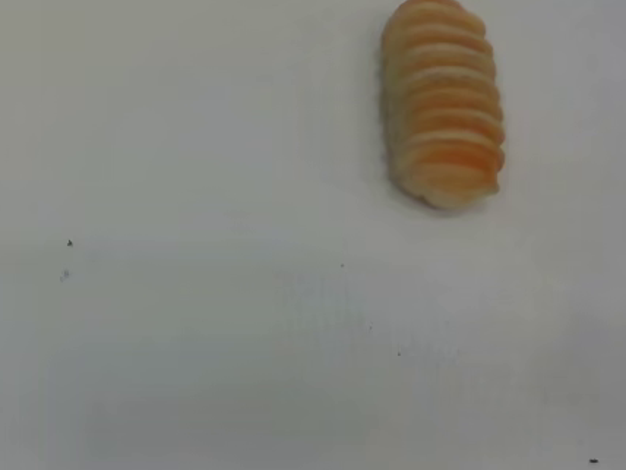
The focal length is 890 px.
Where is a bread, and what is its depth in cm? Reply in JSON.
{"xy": [440, 98], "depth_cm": 50.5}
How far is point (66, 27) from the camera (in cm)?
58.3
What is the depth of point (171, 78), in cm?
56.5
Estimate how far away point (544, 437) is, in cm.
46.0
